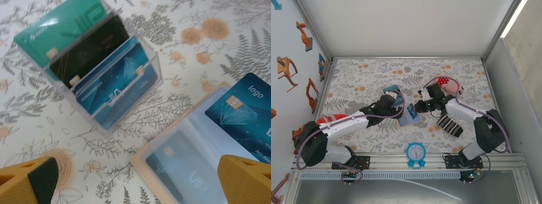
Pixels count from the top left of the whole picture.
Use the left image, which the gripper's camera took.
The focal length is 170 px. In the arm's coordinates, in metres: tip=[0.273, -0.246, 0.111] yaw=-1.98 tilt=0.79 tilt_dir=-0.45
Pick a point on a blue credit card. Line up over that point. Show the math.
Blue credit card: at (241, 111)
Going straight down, the gripper lands at: (134, 163)
Offset right in the image ≈ 0.092 m
Offset up in the image ≈ 0.041 m
Image right, in the arm's axes = (cos(yaw), sin(yaw)) = (cos(-1.98), sin(-1.98)) = (-0.398, -0.917)
Image up, in the arm's axes = (-sin(yaw), cos(yaw)) = (0.917, -0.398)
Move = offset right · image right + offset up · image up = 0.092 · (-0.398, -0.917) + 0.041 · (0.917, -0.398) = (0.001, -0.101) m
Target = tip + move = (0.273, -0.246) + (0.001, -0.101) = (0.274, -0.347) m
Distance to move = √(0.001² + (-0.101)²) = 0.101 m
Lined up to begin with (within 0.02 m)? 0.101 ≥ 0.02, so no
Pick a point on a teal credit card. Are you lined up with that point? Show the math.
Teal credit card: at (186, 170)
Going straight down, the gripper lands at: (134, 163)
Offset right in the image ≈ 0.058 m
Offset up in the image ≈ -0.008 m
Image right, in the arm's axes = (cos(yaw), sin(yaw)) = (cos(-1.98), sin(-1.98)) = (-0.398, -0.917)
Image up, in the arm's axes = (-sin(yaw), cos(yaw)) = (0.917, -0.398)
Move = offset right · image right + offset up · image up = 0.058 · (-0.398, -0.917) + (-0.008) · (0.917, -0.398) = (-0.030, -0.050) m
Target = tip + move = (0.273, -0.246) + (-0.030, -0.050) = (0.243, -0.296) m
Distance to move = √((-0.030)² + (-0.050)²) = 0.058 m
Lined up (within 0.02 m)? 0.058 ≥ 0.02, so no
